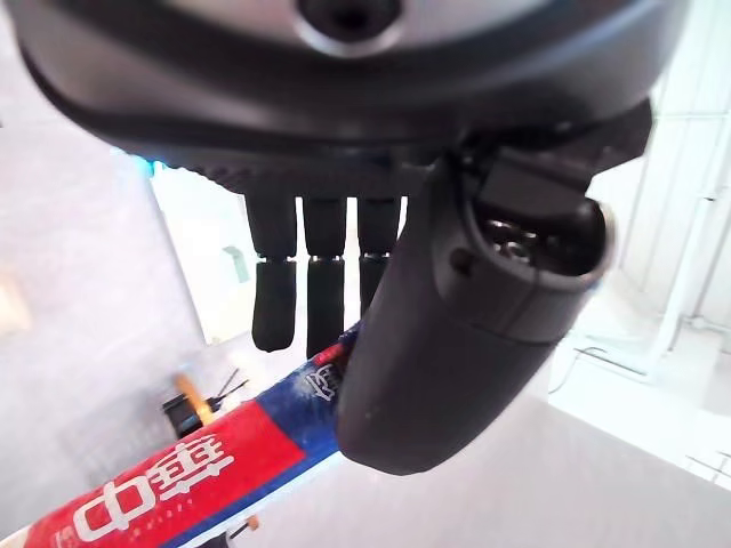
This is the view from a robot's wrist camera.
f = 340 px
Question: For this image, is the point at (652, 494) less than 800 mm away from the camera? (Y/N)
Answer: N

Question: Checking: how far is the point at (695, 492) from my camera right now, in mm? Answer in a sentence.
Answer: The distance between the camera and the point at (695, 492) comes out to 1059 mm.

Question: Need depth of the point at (142, 467) from the camera. [mm] Answer in a sentence.
Answer: From the viewpoint of this photo, the point at (142, 467) is 106 mm away.

Question: Quick one: depth of the point at (90, 223), in mm? Answer in a sentence.
Answer: As far as I can tell, the point at (90, 223) is 417 mm from the camera.

Question: Tell me the distance between the point at (652, 494) and the point at (142, 467). [mm] Answer in a sentence.
Answer: Between the point at (652, 494) and the point at (142, 467), the distance is 1496 mm.

